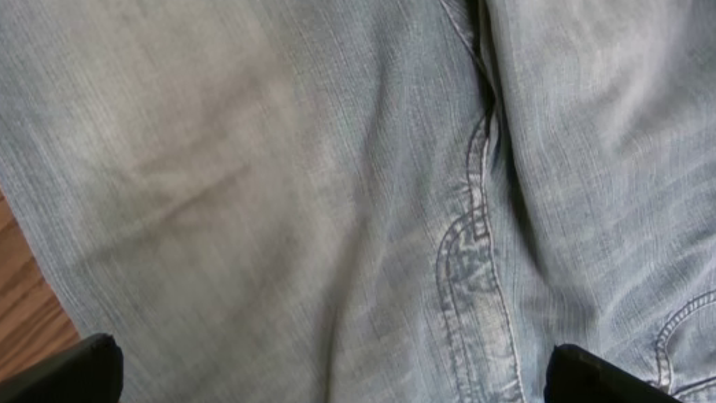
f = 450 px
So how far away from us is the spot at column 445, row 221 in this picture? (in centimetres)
24.3 cm
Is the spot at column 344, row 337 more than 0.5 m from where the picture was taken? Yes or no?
no
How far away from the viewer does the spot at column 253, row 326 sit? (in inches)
9.0 in
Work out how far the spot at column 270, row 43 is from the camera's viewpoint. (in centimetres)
21.3 cm
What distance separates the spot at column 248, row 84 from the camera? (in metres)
0.214 m
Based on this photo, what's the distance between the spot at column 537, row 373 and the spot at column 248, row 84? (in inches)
9.1 in
